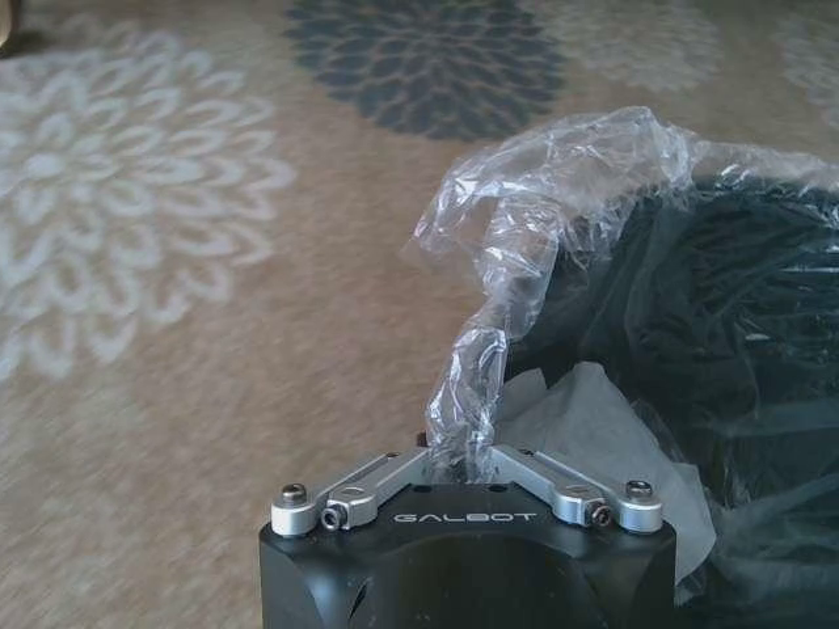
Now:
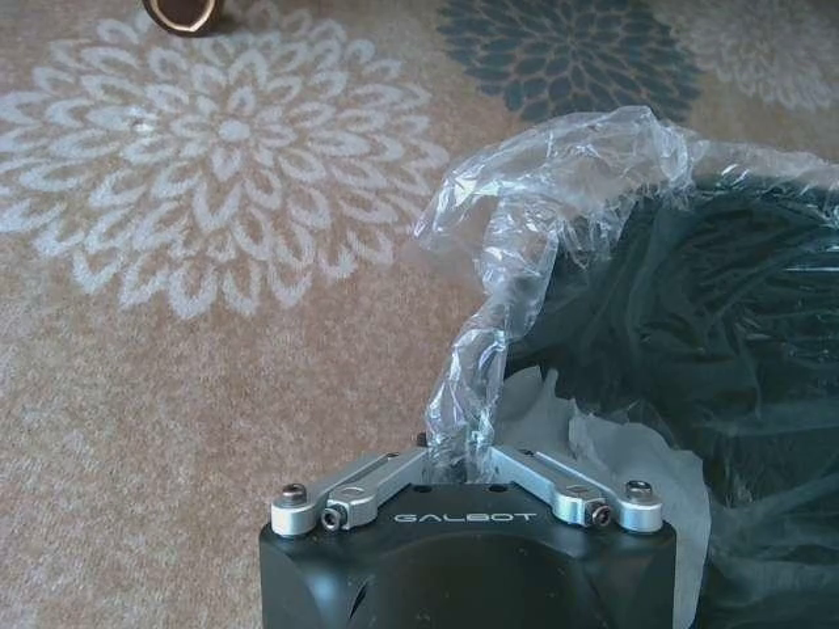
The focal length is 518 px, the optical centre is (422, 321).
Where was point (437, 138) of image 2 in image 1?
[282, 154]
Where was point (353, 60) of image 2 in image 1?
[186, 75]
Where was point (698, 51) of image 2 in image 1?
[563, 39]
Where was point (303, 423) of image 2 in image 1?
[126, 493]
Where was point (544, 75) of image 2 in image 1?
[402, 75]
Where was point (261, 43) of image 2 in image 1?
[77, 63]
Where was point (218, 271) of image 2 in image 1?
[23, 331]
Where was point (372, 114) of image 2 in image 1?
[209, 134]
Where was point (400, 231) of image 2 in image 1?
[239, 262]
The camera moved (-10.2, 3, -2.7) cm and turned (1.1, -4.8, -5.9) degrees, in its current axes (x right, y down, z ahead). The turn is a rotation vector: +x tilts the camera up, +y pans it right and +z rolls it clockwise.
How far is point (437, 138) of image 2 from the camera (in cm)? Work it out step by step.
In image 1: (282, 154)
Lens distortion: small
Without the rotation = (282, 154) rotated by (-1.1, 4.8, 5.9) degrees = (345, 157)
Parallax in x = 345 − 437 = -92 px
Pixels from centre = 345 − 422 = -77 px
Depth = (focal length × move right − pixels from centre × move ahead) / parallax = (518 × (-10.2) − (-77) × (-2.7)) / (-92) = (-5283.6 − 207.9) / (-92) = -5491.5 / (-92) = 59.7 cm
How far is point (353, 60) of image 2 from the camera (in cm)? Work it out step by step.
In image 1: (186, 75)
Lens distortion: small
Without the rotation = (186, 75) rotated by (-1.1, 4.8, 5.9) degrees = (263, 75)
Parallax in x = 263 − 353 = -90 px
Pixels from centre = 263 − 422 = -159 px
Depth = (focal length × move right − pixels from centre × move ahead) / parallax = (518 × (-10.2) − (-159) × (-2.7)) / (-90) = (-5283.6 − 429.3) / (-90) = -5712.9 / (-90) = 63.5 cm
